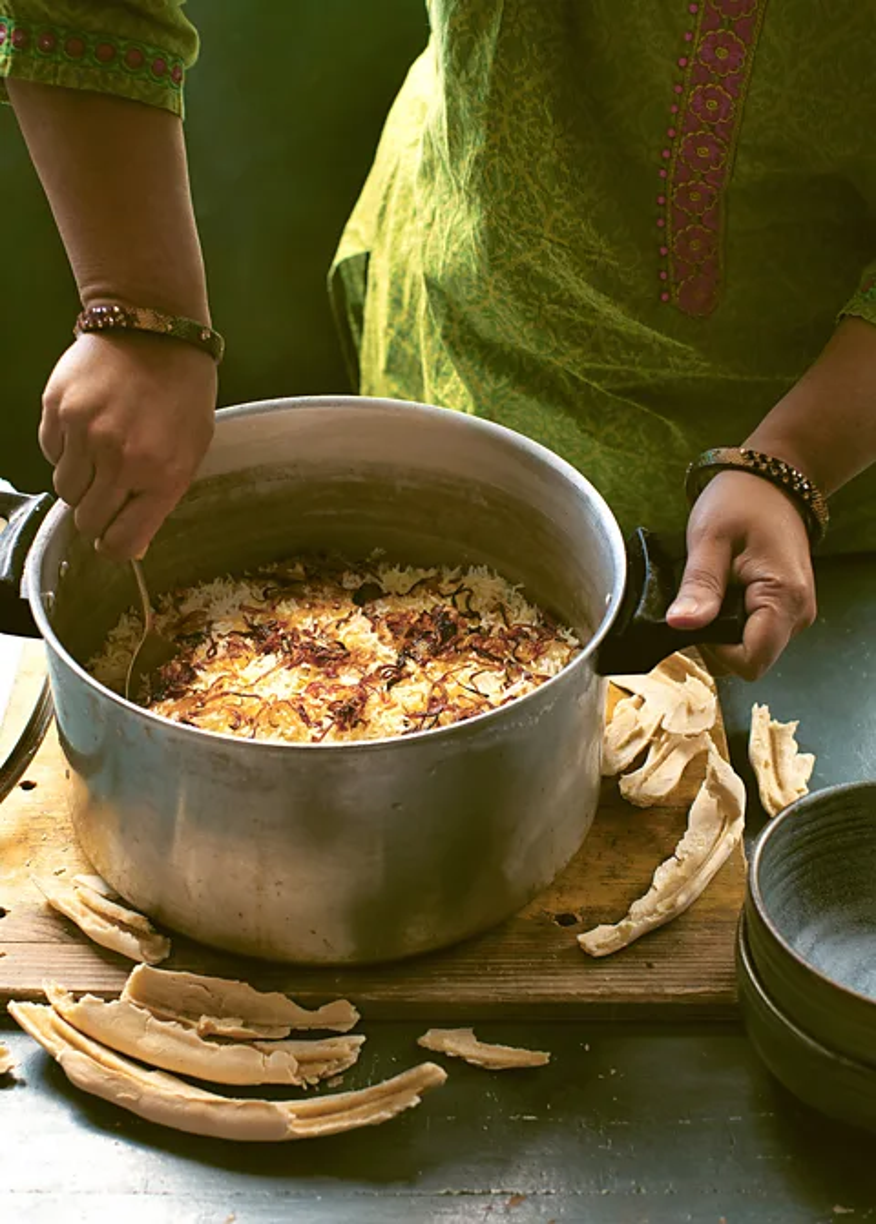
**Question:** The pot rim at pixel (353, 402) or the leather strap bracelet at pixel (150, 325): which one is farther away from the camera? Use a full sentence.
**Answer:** Of the pot rim at pixel (353, 402) and the leather strap bracelet at pixel (150, 325), the camera is farther from the pot rim.

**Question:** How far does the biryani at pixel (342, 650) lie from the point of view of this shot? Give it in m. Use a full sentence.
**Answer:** Seen from the camera, the biryani at pixel (342, 650) lies at a depth of 0.919 meters.

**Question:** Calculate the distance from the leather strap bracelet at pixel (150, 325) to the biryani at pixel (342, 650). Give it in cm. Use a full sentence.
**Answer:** The straight-line distance between the leather strap bracelet at pixel (150, 325) and the biryani at pixel (342, 650) is 21.3 centimeters.

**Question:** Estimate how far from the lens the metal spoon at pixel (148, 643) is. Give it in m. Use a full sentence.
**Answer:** In camera coordinates, the metal spoon at pixel (148, 643) has a depth of 0.920 meters.

